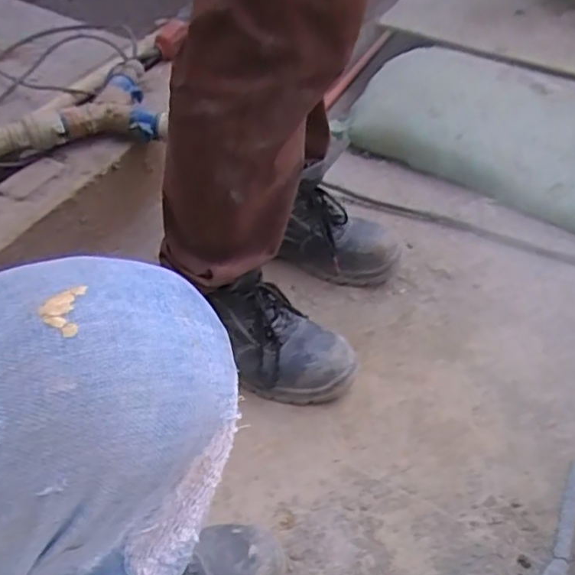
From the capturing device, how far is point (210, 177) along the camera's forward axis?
62.6cm

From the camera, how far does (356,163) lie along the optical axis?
43.50 inches

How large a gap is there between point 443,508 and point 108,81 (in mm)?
874

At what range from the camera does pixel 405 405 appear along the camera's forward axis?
77.8 cm

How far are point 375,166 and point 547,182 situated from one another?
0.934ft

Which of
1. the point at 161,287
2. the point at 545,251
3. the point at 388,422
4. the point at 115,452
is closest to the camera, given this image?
the point at 115,452

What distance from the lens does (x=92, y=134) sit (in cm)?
100.4

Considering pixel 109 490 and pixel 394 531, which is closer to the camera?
pixel 109 490

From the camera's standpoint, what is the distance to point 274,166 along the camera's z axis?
1.921ft

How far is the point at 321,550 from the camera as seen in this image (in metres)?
0.648

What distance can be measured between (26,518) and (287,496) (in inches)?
21.03

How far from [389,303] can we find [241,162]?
1.272ft

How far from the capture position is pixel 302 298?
901mm

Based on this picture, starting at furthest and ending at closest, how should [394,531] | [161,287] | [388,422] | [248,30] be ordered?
[388,422], [394,531], [248,30], [161,287]

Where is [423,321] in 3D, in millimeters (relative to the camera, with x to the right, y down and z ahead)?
(195, 51, 870)

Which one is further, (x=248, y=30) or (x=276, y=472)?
(x=276, y=472)

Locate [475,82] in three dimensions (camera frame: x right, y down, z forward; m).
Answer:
(0.348, -0.375, 1.173)

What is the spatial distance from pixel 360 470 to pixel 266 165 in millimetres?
378

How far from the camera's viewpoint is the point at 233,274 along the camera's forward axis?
2.279 feet

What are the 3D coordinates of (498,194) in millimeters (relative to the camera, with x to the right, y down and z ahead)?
(349, -150, 1025)

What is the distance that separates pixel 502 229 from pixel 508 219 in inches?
0.74

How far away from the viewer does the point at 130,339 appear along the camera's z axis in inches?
7.86
